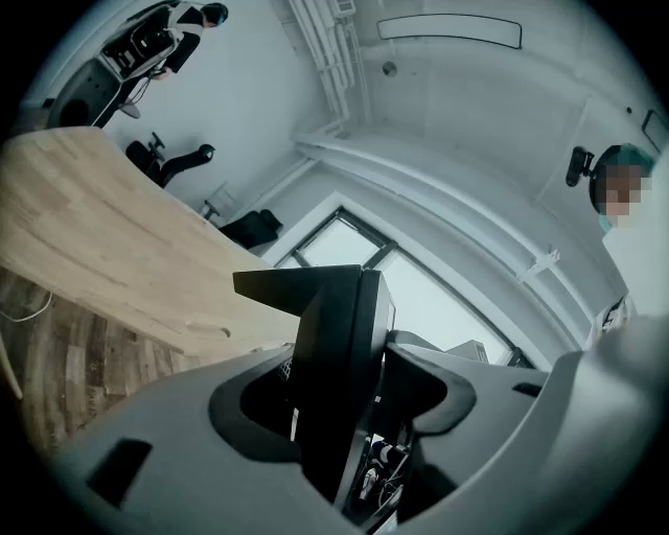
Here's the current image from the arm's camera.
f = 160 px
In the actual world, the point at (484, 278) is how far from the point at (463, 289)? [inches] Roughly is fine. 9
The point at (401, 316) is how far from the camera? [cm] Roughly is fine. 147
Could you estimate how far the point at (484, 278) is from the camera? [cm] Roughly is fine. 107
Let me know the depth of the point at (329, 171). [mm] 2127
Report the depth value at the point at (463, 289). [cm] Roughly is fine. 124
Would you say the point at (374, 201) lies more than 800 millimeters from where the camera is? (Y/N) Y
